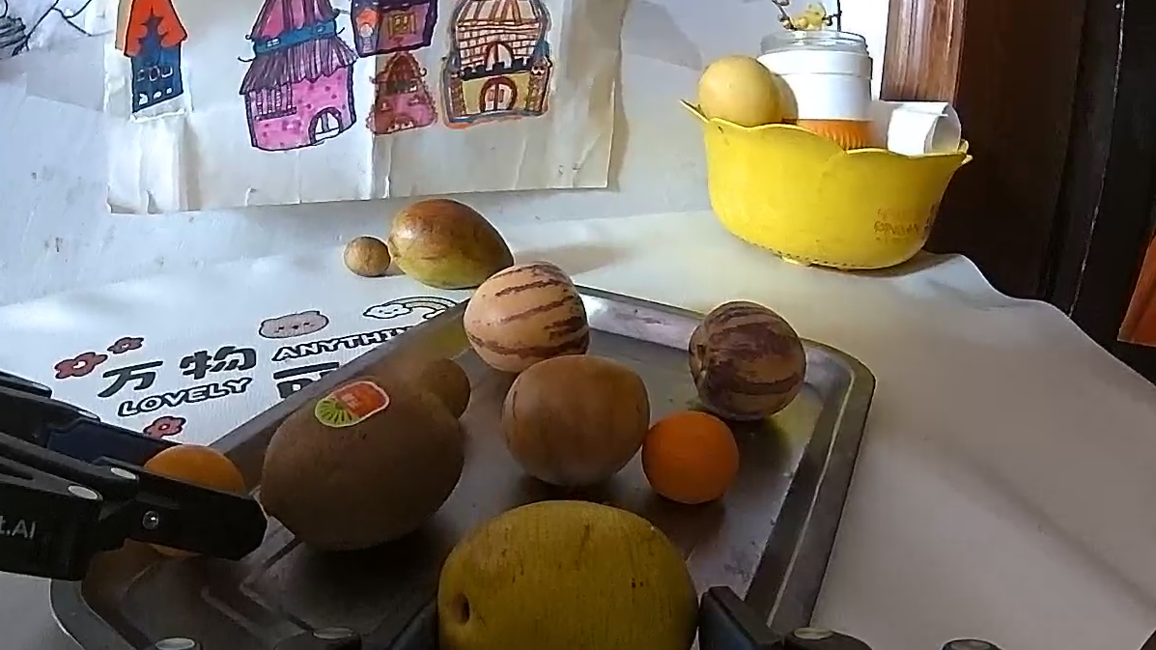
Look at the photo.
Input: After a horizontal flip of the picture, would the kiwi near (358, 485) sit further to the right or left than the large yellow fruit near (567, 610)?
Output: right
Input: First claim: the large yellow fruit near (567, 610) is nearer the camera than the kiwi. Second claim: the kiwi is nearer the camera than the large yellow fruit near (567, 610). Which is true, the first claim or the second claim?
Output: the first claim
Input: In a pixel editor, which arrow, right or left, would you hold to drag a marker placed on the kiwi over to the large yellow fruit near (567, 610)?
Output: right
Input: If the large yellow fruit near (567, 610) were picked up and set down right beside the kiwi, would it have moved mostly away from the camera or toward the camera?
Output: away from the camera
